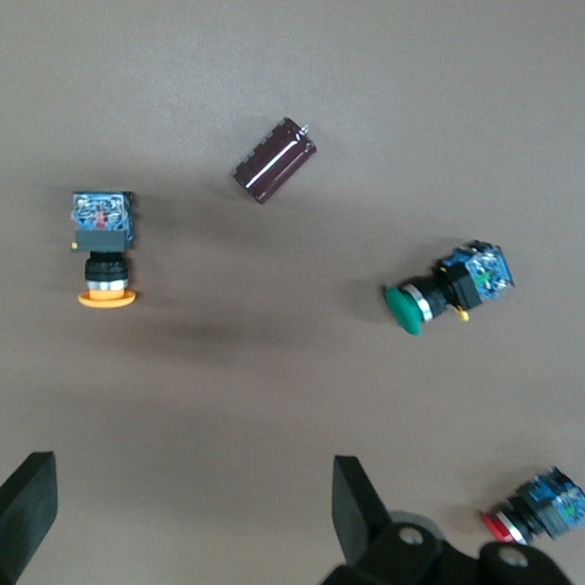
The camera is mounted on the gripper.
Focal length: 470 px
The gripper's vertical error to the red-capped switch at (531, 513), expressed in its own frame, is 14.9 cm down.
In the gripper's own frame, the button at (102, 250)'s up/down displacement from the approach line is 7.1 cm up.
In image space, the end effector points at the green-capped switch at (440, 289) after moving up.
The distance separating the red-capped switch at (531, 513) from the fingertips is 36.9 cm.
